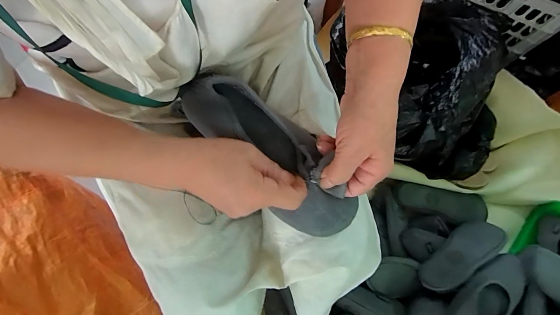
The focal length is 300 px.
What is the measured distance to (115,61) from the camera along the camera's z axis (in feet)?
0.666

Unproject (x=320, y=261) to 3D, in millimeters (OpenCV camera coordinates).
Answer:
(46, 117, 333)

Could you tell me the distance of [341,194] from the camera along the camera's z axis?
31.0cm

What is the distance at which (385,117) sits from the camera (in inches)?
10.43

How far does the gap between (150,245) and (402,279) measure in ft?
1.867

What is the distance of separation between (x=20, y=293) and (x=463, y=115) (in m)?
0.781

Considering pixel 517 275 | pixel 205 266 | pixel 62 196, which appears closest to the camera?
pixel 205 266

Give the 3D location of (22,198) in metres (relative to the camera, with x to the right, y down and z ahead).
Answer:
(-0.434, 0.069, 0.499)

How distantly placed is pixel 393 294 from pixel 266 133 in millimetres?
559

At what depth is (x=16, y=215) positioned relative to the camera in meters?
0.483

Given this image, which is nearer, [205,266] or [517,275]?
[205,266]

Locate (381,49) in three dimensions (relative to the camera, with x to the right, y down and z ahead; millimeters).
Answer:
(90, -96, 263)

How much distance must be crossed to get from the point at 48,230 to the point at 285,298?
0.457 metres

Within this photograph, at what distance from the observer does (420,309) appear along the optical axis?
659 mm

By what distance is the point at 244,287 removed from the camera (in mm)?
347

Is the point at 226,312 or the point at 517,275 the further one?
the point at 517,275

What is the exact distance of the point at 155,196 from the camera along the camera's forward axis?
0.345m

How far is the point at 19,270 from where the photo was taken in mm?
432

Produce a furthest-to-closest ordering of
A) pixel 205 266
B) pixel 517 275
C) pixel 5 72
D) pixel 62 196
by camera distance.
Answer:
1. pixel 517 275
2. pixel 62 196
3. pixel 205 266
4. pixel 5 72

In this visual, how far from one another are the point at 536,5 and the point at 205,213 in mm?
829

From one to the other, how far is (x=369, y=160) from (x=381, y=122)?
3.8cm

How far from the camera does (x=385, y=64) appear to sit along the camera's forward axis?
261mm

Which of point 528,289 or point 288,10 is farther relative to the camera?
point 528,289
